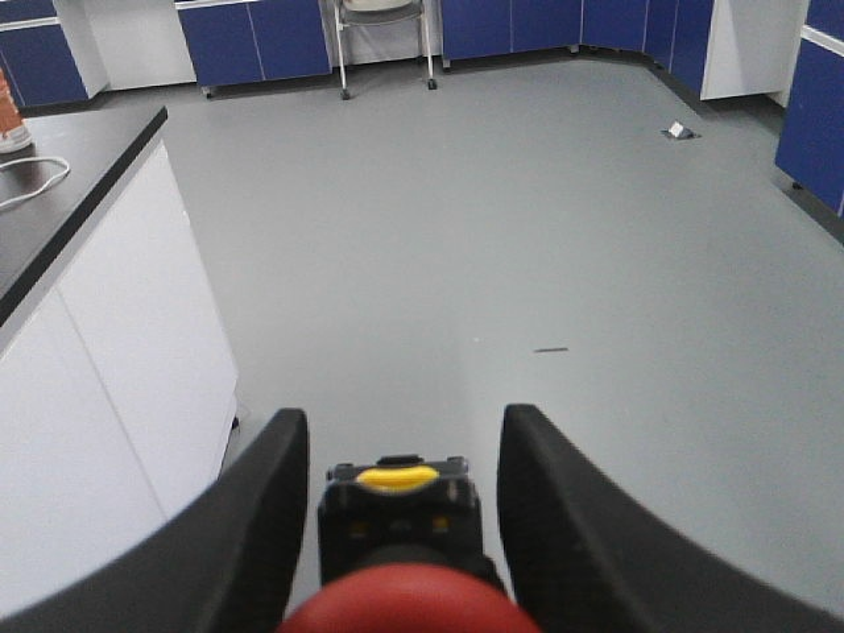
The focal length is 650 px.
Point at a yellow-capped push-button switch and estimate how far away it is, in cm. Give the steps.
Position in the image: (385, 480)
Endpoints: (358, 481), (438, 477)
Size in pixels = √((438 − 358)² + (481 − 477)²) = 80 px
Actual size ≈ 1.4 cm
Depth = focal length × actual size / size in pixels = 650 × 1.4 / 80 = 11.4 cm
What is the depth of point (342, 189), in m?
2.67
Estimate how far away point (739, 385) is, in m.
1.53
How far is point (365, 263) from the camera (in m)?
2.17
